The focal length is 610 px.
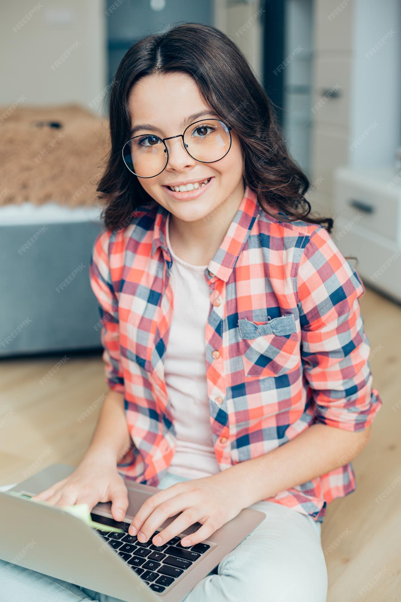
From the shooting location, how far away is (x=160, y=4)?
4379 mm

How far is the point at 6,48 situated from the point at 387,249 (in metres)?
3.34

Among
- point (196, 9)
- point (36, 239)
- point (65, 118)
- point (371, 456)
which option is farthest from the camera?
point (196, 9)

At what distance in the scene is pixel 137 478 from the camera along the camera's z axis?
0.99 m

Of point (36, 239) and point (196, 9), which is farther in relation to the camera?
point (196, 9)

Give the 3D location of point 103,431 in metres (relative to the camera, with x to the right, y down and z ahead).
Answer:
(-0.16, 0.21, 0.99)

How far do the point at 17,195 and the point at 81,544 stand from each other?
1.36m

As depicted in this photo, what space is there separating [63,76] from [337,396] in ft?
13.8

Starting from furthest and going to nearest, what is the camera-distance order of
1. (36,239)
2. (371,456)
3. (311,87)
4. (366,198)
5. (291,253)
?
1. (311,87)
2. (366,198)
3. (36,239)
4. (371,456)
5. (291,253)

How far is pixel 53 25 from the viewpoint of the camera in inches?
170

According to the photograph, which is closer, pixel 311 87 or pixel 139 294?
pixel 139 294

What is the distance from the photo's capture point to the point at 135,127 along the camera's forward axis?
83 centimetres

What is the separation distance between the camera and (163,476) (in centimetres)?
95

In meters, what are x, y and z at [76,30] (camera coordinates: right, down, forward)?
(-0.89, -1.93, 4.35)

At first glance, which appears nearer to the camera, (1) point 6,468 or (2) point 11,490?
(2) point 11,490

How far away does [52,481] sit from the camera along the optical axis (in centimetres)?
97

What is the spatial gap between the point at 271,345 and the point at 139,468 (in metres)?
0.32

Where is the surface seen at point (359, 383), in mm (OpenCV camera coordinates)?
(228, 118, 874)

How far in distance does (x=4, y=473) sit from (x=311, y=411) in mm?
776

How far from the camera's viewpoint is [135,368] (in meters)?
0.97

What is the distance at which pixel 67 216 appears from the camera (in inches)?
70.1

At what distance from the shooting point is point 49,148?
5.93 ft

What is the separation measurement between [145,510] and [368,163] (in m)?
2.26
